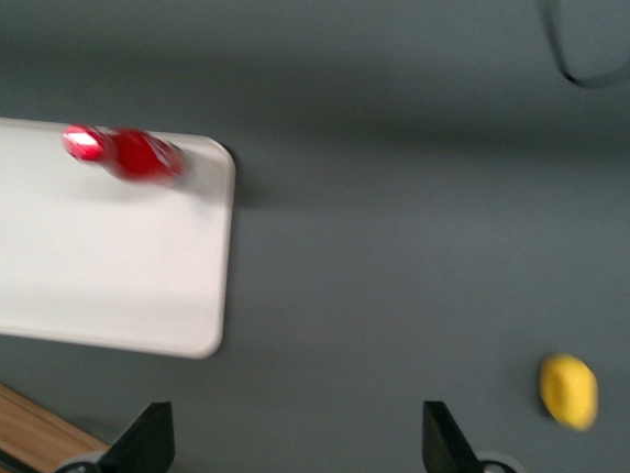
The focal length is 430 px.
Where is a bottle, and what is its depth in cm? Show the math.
Position in the image: (128, 154)
Opposite edges: (117, 177), (131, 128)
Span in pixels = sqrt((131 - 117)**2 + (177 - 128)**2) = 51 px
True span ~ 4.5 cm
Distance = focal length * true span / span in pixels = 430 * 4.5 / 51 = 37.9 cm
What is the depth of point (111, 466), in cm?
10.6
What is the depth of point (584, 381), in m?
0.482
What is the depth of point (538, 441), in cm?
53.5
